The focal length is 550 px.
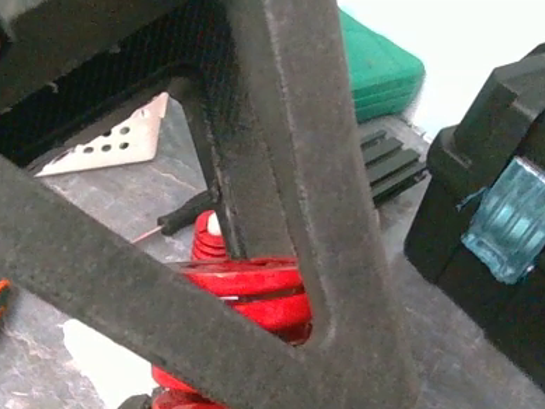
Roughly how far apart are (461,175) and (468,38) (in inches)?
10.83

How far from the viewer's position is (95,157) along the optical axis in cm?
44.9

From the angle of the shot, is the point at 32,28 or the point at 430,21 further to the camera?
the point at 430,21

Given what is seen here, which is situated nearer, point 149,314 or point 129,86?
point 149,314

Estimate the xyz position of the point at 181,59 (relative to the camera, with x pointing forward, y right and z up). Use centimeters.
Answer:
(10.3, -1.7, 2.6)

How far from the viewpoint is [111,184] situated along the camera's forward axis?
0.451m

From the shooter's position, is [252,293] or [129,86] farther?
[129,86]

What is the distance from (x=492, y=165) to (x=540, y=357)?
135 millimetres

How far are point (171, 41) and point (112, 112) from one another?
1.7cm

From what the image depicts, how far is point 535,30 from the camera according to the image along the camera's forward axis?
54.0 cm

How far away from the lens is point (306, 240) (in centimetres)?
6.8

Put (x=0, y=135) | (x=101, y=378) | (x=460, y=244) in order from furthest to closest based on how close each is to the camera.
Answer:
1. (x=460, y=244)
2. (x=101, y=378)
3. (x=0, y=135)

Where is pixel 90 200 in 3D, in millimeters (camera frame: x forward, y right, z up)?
(431, -145, 1)

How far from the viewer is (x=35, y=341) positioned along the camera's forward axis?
13.02 inches

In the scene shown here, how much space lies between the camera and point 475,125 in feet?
1.207

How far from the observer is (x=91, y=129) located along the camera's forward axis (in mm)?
101

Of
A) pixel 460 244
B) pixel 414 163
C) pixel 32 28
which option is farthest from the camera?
pixel 414 163

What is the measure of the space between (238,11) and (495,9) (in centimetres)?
56.6

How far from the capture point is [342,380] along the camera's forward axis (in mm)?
68

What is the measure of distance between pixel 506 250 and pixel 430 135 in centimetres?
28.6

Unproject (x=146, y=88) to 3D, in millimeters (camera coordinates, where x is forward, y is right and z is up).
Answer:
(104, -24, 21)

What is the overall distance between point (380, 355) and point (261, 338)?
17mm

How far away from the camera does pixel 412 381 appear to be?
7.3 cm
